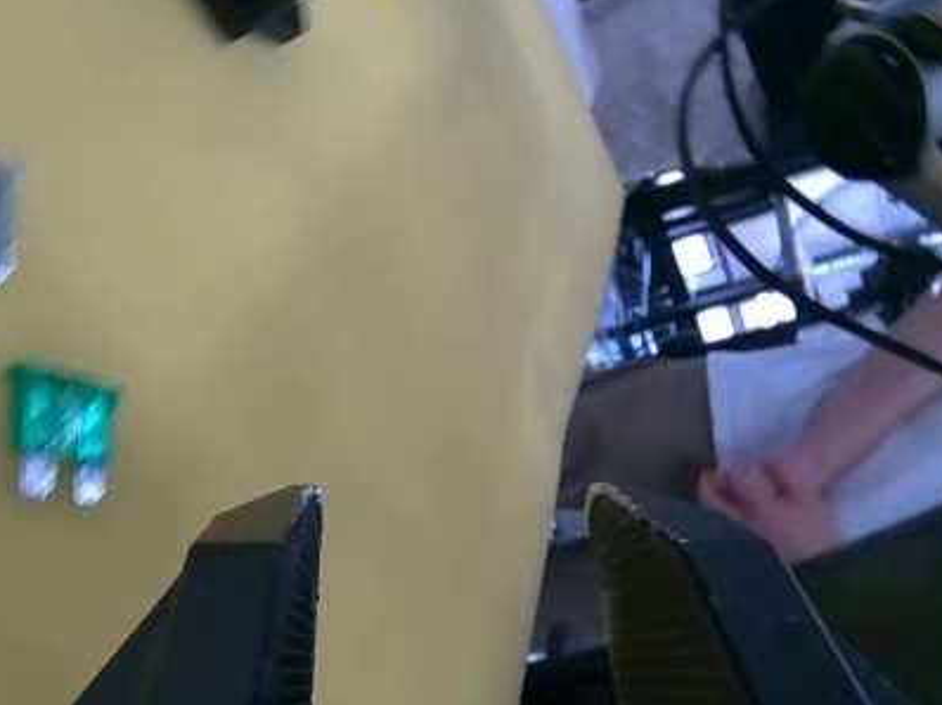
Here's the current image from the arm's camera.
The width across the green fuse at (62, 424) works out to sixteen millimetres.
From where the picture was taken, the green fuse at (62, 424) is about one hundred forty-three millimetres away.
